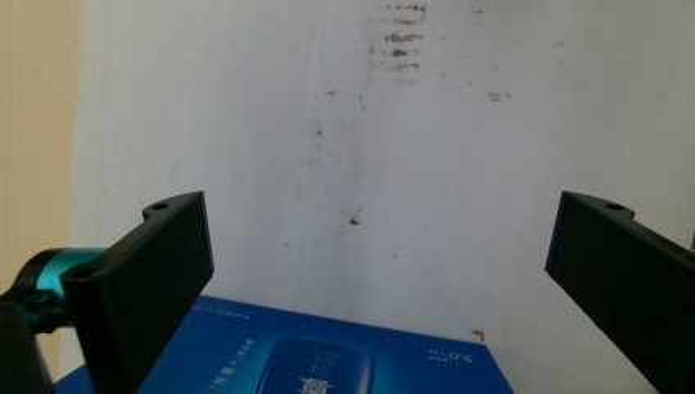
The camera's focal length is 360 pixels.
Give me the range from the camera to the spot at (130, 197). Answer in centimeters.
The z-distance from the camera to the spot at (130, 197) is 29.8 cm.

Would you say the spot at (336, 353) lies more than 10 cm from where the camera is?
yes

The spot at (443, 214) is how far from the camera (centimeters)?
Along the camera's viewing axis, the spot at (443, 214) is 27.8 cm out.

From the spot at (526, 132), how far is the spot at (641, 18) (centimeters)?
The straight-line distance between the spot at (526, 132) and the spot at (641, 18) is 11.2 cm.

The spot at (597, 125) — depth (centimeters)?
The z-distance from the camera to the spot at (597, 125) is 26.3 cm.

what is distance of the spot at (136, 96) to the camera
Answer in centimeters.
The spot at (136, 96) sits 29.0 cm from the camera.

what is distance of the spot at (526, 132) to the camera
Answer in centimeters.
The distance between the lens and the spot at (526, 132) is 26.8 cm.

